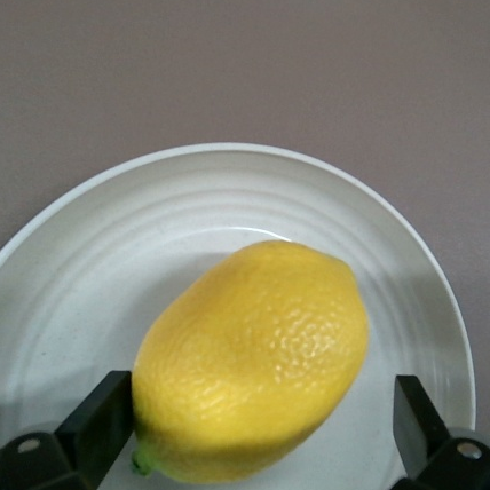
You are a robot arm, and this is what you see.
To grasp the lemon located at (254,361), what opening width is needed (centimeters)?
~5.6 centimetres.

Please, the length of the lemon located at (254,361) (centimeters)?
~9.1 centimetres.

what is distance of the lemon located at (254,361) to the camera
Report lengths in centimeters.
~12.0 centimetres.

